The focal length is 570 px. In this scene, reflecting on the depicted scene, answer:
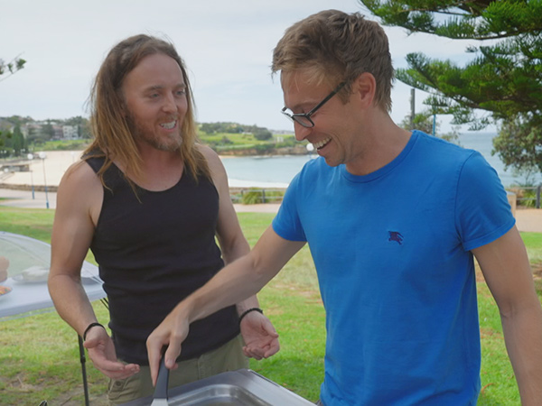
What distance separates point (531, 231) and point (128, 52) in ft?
38.6

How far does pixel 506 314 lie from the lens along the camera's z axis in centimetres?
100

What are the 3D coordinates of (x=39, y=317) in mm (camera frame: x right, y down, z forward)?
(-2461, 1214, 6103)

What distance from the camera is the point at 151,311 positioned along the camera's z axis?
1617mm

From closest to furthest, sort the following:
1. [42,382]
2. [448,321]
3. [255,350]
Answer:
[448,321], [255,350], [42,382]

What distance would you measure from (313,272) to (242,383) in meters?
6.42

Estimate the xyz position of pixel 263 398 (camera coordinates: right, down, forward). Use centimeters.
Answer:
(-2, 42, 122)

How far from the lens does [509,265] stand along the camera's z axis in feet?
3.16

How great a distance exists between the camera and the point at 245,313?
1.64 metres

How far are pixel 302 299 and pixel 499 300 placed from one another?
530 cm

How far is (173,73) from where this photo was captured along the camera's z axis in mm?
1658

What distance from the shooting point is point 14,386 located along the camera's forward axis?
4.07 m

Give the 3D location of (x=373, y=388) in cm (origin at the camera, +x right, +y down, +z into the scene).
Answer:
(19, 35, 108)

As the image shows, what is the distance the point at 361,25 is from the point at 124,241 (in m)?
0.89

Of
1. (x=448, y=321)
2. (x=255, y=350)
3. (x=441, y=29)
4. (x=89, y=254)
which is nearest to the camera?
(x=448, y=321)

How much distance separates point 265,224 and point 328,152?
11300mm

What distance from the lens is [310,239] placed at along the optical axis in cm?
120

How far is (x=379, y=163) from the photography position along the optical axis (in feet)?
3.61

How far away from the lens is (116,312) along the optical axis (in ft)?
5.45

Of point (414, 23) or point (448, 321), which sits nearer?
point (448, 321)

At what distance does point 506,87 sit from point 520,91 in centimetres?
23

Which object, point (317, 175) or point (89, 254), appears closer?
point (317, 175)
